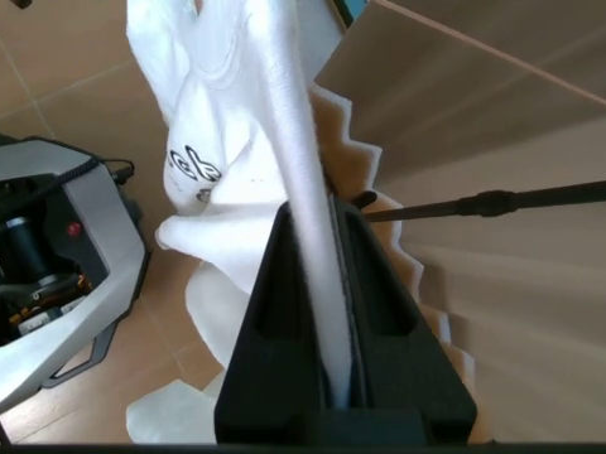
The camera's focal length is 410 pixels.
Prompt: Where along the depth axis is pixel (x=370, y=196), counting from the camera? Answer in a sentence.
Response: Looking through the camera, pixel (x=370, y=196) is about 51.1 inches away.

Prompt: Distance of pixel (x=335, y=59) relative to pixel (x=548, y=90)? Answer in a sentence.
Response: The segment joining pixel (x=548, y=90) and pixel (x=335, y=59) has a length of 24.1 inches.

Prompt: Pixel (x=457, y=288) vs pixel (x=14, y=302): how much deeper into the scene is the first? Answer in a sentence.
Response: The depth of pixel (x=457, y=288) exceeds that of pixel (x=14, y=302) by 7.7 inches.

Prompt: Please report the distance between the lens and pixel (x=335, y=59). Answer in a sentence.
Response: Pixel (x=335, y=59) has a depth from the camera of 43.5 inches.

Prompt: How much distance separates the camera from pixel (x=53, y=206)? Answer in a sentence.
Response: Pixel (x=53, y=206) has a depth from the camera of 34.5 inches.

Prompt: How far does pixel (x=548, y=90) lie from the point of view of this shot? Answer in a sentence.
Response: Pixel (x=548, y=90) has a depth from the camera of 24.6 inches.

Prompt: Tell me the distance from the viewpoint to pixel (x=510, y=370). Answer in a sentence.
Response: Pixel (x=510, y=370) is at a depth of 42.4 inches.

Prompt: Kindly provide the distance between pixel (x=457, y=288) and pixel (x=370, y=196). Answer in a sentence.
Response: From pixel (x=457, y=288) to pixel (x=370, y=196) it is 14.9 inches.

